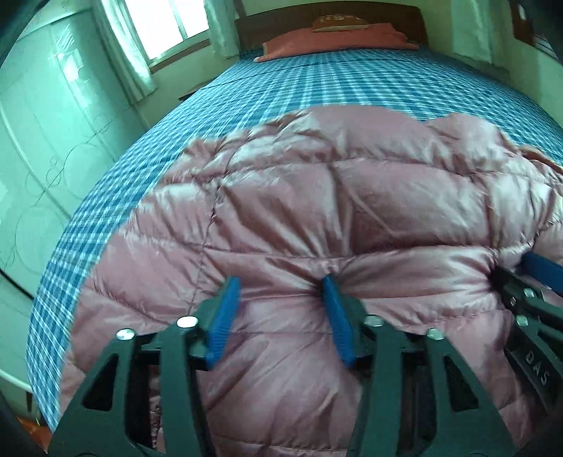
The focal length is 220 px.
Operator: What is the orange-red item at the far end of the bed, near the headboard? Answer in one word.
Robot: Pillow
Operator: Along the camera's viewing axis, how much farther is the spot at pixel x=444, y=301 than the spot at pixel x=146, y=343? Answer in mm.
Robot: ~21 millimetres
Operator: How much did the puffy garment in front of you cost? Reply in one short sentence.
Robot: I can't tell its price from the photo.
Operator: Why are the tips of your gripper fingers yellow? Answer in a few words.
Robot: They're blue, not yellow.
Operator: Give the depth of the blue checked sheet located at x=316, y=81 relative to the camera. Answer in mm.
Robot: ~423 millimetres
Operator: Where along the depth axis is the spot at pixel x=142, y=246, counting from the camera? Answer in mm.
Robot: ~127 millimetres
